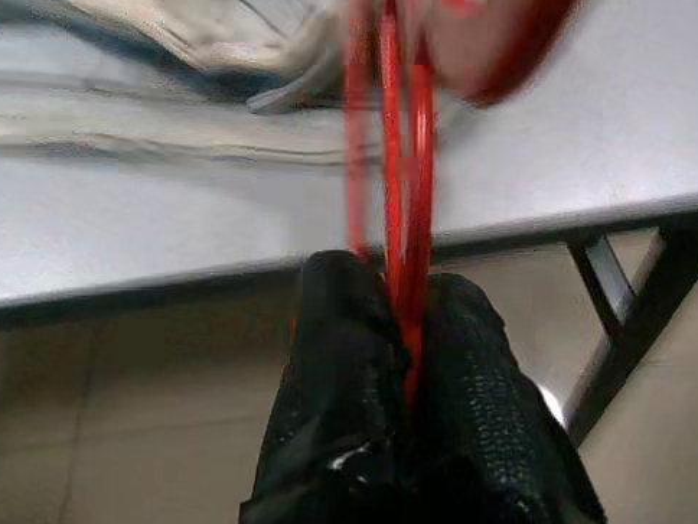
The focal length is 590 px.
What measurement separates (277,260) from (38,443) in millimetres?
866

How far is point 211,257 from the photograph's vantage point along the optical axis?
210 mm

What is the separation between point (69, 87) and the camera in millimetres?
255

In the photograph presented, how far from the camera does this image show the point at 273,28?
232 mm

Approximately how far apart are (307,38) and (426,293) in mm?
146

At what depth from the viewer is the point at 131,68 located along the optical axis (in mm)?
254

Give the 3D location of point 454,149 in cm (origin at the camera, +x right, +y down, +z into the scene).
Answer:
(4.1, -4.4, 22.8)

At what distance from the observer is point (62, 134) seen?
25.0cm

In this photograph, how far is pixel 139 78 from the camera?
9.91 inches

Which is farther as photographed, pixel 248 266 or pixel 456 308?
pixel 248 266

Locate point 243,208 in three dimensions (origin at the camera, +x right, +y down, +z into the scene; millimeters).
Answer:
(-40, -20, 221)

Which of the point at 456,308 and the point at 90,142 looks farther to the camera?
the point at 90,142

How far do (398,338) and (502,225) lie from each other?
0.151m

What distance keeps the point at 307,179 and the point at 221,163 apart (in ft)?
0.123

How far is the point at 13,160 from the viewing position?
0.816 feet

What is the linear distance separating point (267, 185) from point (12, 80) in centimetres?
13.6

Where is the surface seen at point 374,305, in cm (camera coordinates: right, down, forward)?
(0.3, 0.5, 7.2)

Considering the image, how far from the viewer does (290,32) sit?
0.231m

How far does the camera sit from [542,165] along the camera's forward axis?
222 mm

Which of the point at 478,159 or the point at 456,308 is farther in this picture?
the point at 478,159
